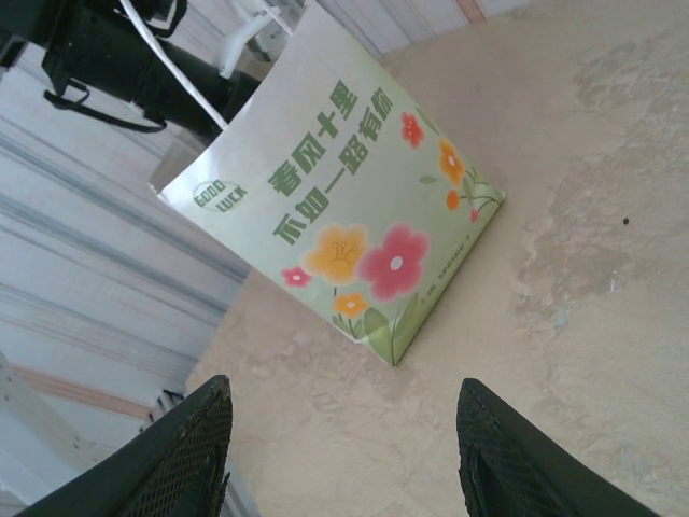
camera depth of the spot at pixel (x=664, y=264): 29 cm
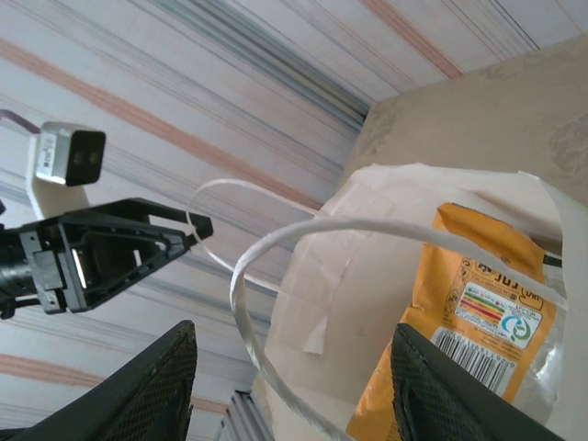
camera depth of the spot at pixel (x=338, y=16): 61 cm
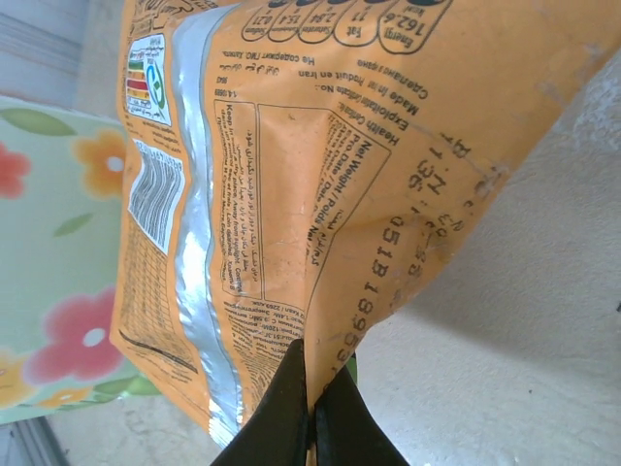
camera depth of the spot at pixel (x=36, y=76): 58 cm
